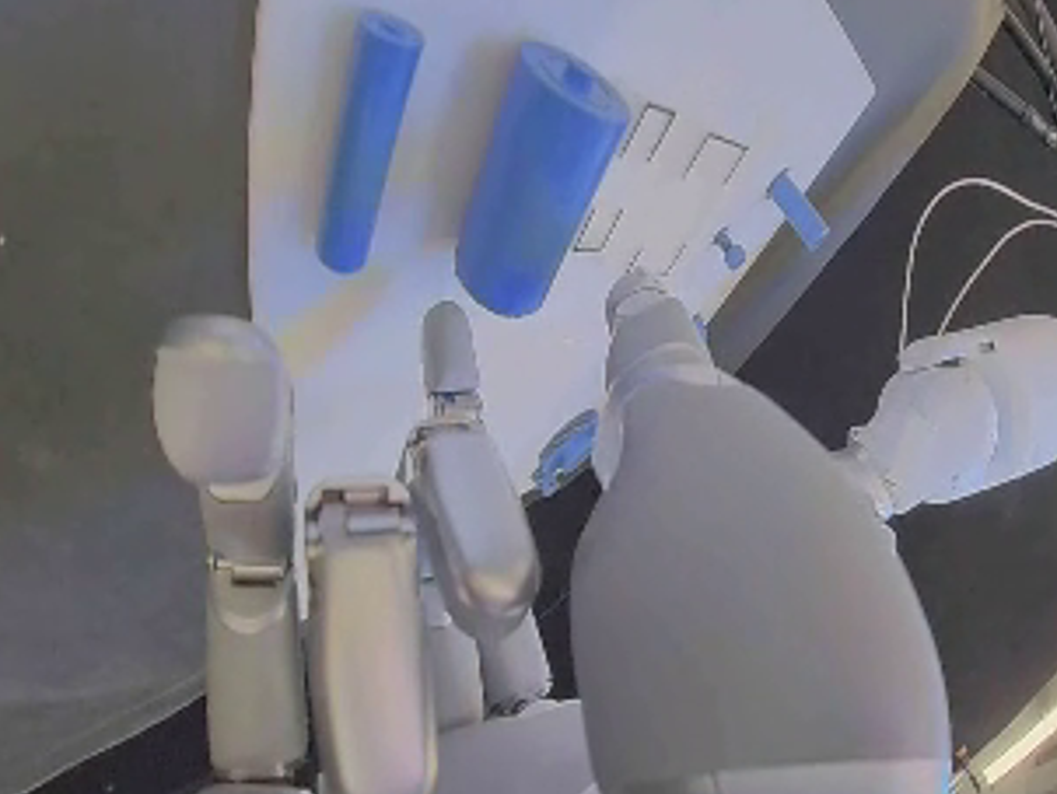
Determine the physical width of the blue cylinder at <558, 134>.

3.0 centimeters

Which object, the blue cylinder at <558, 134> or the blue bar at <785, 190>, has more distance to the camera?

the blue bar

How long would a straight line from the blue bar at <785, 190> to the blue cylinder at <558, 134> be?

21.0 centimeters

